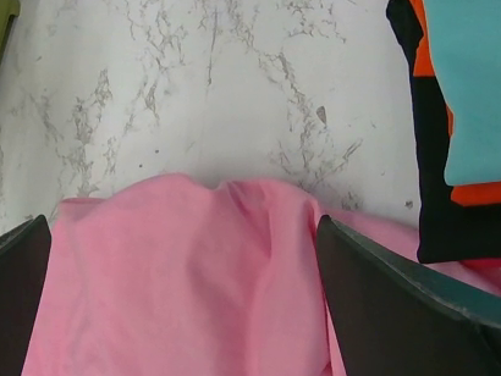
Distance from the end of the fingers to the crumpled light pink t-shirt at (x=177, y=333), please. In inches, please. About 8.2 in straight-line.
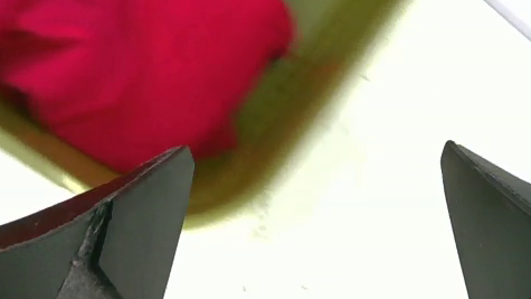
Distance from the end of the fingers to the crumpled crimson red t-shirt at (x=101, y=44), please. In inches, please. About 9.2 in straight-line.
